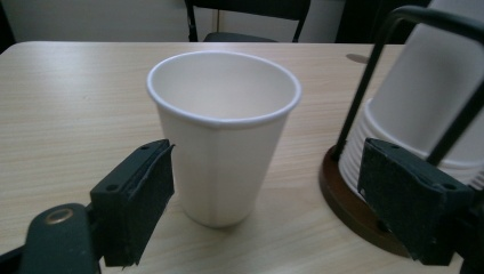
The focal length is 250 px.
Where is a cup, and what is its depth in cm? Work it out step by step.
Position in the image: (226, 94)
Endpoints: (178, 194), (238, 54)
Span in the image = sqrt((238 - 178)^2 + (194 - 54)^2) = 152 px
Actual span: about 9.2 cm
Depth = focal length * actual span / span in the image = 250 * 9.2 / 152 = 15.1 cm
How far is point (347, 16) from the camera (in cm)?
132.2
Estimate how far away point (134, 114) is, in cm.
24.6
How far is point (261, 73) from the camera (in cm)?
14.7
